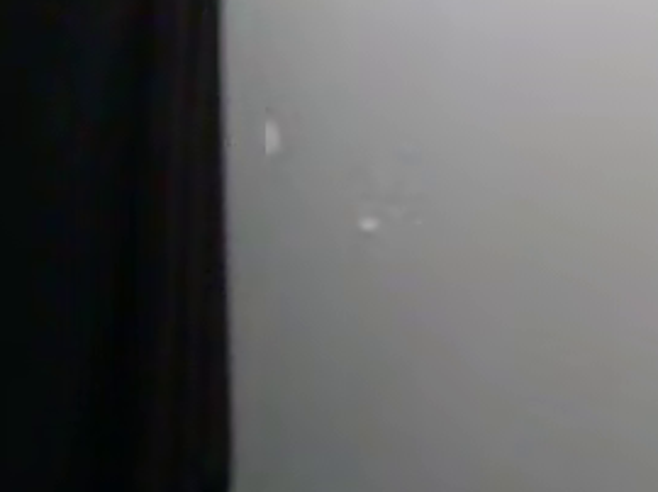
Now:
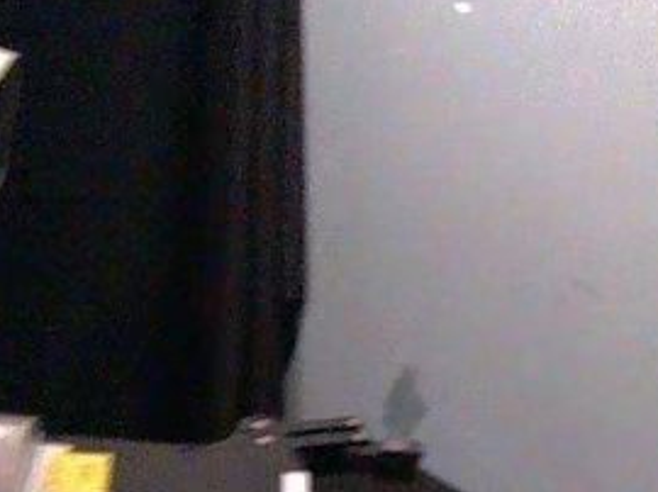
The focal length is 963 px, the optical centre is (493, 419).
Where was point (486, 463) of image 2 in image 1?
out of view
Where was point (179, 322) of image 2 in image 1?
out of view
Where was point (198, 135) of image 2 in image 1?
[127, 324]
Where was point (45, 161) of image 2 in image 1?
out of view
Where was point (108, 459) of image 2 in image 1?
out of view
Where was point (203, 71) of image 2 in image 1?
[132, 265]
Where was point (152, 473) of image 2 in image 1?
out of view
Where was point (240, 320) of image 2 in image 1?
out of view
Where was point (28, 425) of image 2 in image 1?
out of view
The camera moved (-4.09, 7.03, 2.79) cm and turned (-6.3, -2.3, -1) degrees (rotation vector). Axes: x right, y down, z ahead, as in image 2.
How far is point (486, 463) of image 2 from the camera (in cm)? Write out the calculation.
Match in image 1: out of view, so can't triangulate
Depth by eye ≈ 75.5 cm
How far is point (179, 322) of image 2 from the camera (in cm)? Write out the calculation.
Match in image 1: out of view, so can't triangulate
Depth by eye ≈ 99.3 cm
